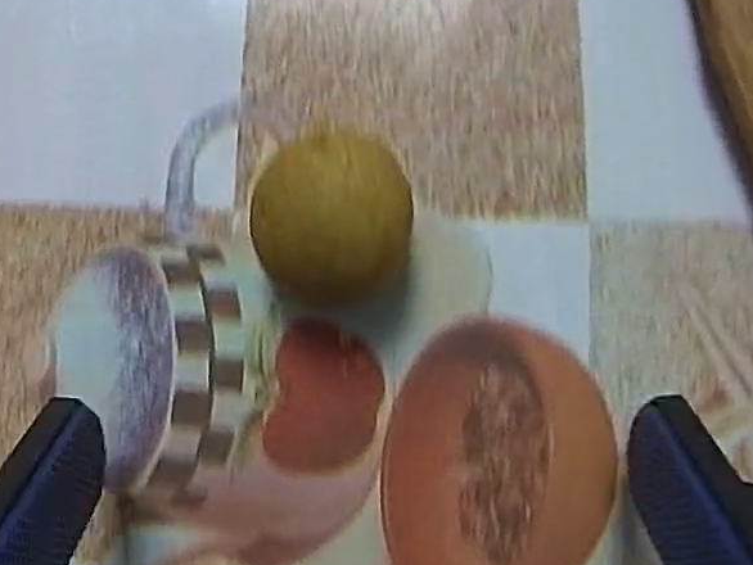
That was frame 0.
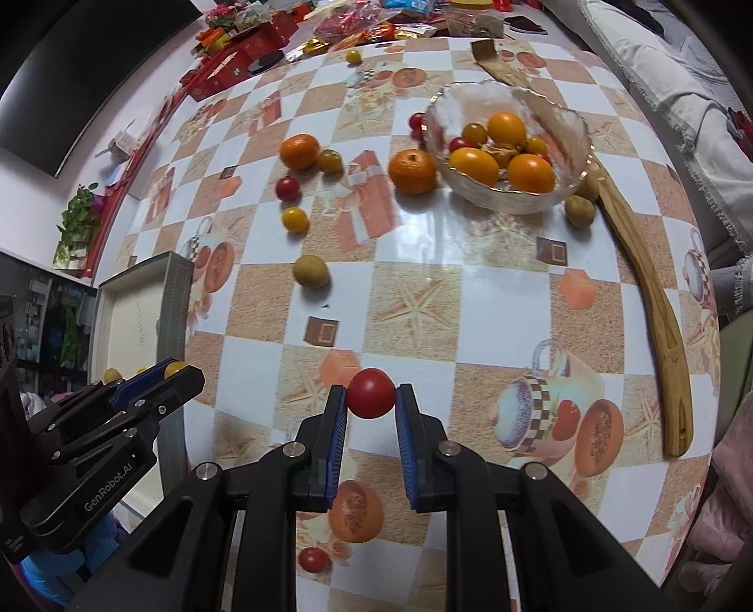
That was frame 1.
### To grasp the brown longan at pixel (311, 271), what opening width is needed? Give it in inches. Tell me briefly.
Just about 1.1 inches.

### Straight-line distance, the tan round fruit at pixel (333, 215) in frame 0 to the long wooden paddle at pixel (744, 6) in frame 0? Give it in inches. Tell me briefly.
I'd say 3.3 inches.

